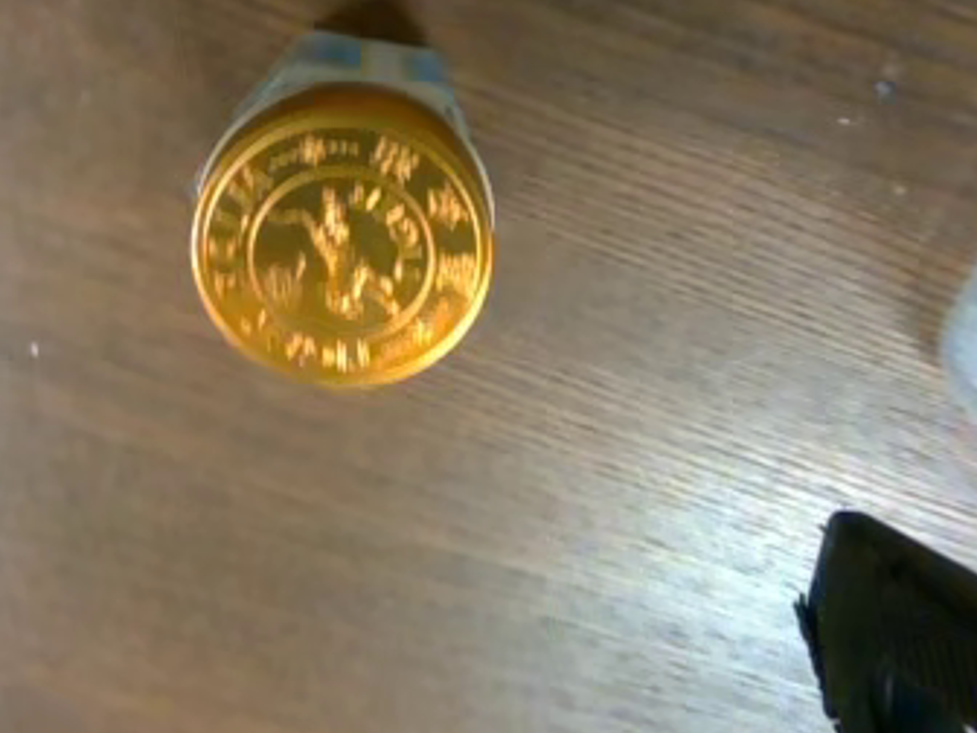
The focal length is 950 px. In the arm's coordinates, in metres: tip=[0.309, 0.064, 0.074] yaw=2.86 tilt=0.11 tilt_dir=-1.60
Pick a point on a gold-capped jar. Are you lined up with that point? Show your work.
Gold-capped jar: at (344, 245)
Spot straight below the gripper: (364, 397)
Gap right in the picture ≈ -0.002 m
Gap up in the picture ≈ 0.022 m
Picture right, in the arm's axes = (cos(yaw), sin(yaw)) = (cos(2.86), sin(2.86)) = (-0.961, 0.278)
Picture up, in the arm's axes = (-sin(yaw), cos(yaw)) = (-0.278, -0.961)
Move = gap right × picture right + gap up × picture up = -0.002 × (-0.961, 0.278) + 0.022 × (-0.278, -0.961) = (-0.004, -0.022) m
Goal = tip + move = (0.309, 0.064) + (-0.004, -0.022) = (0.305, 0.042) m
Distance to move = √((-0.004)² + (-0.022)²) = 0.022 m
Lined up (within 0.02 m)? 0.022 ≥ 0.02, so no
